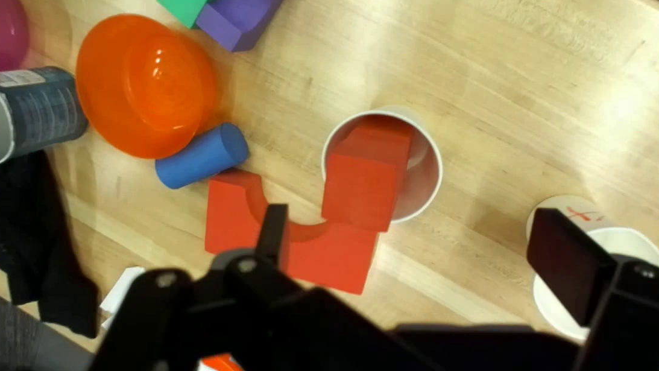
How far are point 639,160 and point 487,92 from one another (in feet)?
0.402

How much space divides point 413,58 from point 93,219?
1.224ft

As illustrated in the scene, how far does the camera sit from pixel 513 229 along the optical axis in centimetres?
37.2

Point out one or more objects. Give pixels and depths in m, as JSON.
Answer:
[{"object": "red arch block", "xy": [329, 257], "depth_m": 0.381}, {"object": "orange bowl", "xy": [145, 85], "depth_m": 0.409}, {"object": "white cup", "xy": [425, 197], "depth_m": 0.296}, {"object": "blue cylinder", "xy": [199, 158], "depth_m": 0.377}]

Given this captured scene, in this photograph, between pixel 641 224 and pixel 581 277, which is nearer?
pixel 581 277

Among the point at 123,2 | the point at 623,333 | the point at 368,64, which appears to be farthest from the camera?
the point at 123,2

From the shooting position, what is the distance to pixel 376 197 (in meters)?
0.223

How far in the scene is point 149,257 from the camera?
0.480 metres

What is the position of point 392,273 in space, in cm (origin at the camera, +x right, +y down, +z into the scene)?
(5.9, 8.2, 41.5)

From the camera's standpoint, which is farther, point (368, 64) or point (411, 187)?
point (368, 64)

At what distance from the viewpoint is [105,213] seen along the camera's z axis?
473mm

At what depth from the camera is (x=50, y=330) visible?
6.720 feet

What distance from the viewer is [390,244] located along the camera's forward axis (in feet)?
1.330

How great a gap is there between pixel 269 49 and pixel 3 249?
0.348 meters

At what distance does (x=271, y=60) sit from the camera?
376 mm

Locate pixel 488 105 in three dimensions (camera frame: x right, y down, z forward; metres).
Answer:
(0.124, -0.063, 0.344)

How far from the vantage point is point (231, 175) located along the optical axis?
40.0 cm

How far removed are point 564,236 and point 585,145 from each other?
237 millimetres
